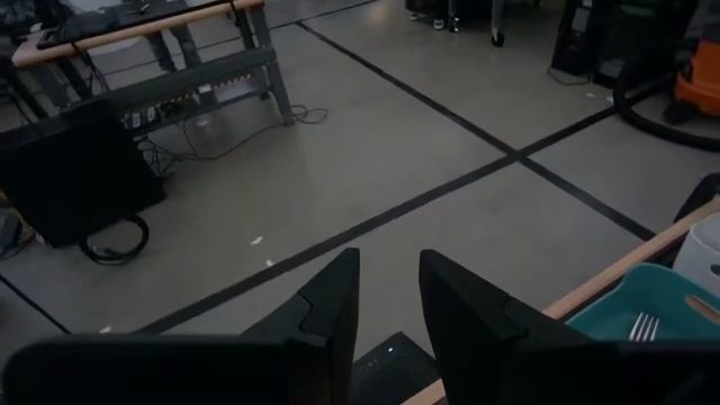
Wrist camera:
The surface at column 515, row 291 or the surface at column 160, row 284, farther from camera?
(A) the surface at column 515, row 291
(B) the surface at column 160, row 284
B
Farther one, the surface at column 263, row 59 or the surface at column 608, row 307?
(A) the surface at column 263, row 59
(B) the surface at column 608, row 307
A
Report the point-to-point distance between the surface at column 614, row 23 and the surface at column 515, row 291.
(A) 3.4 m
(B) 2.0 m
B
